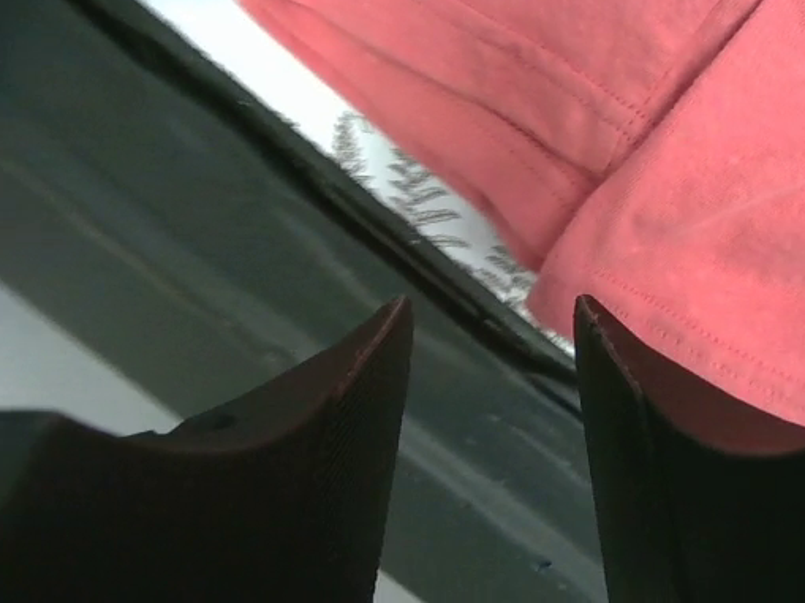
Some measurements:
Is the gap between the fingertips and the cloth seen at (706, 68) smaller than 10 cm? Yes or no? yes
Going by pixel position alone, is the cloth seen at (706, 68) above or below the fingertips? above
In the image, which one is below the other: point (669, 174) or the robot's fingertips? the robot's fingertips
